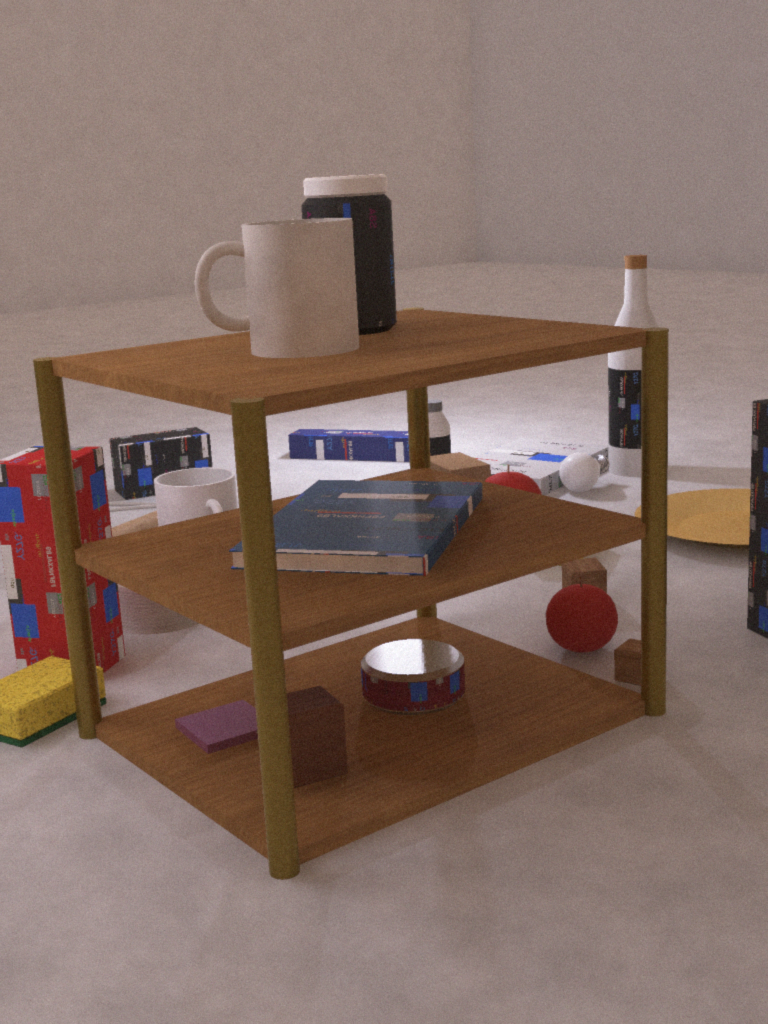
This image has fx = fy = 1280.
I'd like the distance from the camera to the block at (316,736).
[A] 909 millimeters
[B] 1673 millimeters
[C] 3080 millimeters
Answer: [A]
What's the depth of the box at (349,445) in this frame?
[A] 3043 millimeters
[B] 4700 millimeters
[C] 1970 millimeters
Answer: [C]
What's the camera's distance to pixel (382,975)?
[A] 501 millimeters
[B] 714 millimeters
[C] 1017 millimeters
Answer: [B]
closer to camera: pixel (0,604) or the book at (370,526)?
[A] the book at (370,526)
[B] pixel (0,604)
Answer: [A]
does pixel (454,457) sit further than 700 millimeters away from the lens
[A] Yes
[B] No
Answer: [A]
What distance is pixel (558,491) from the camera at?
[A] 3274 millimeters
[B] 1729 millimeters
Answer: [B]
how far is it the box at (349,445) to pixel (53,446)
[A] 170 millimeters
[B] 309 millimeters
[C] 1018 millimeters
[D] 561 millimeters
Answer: [C]
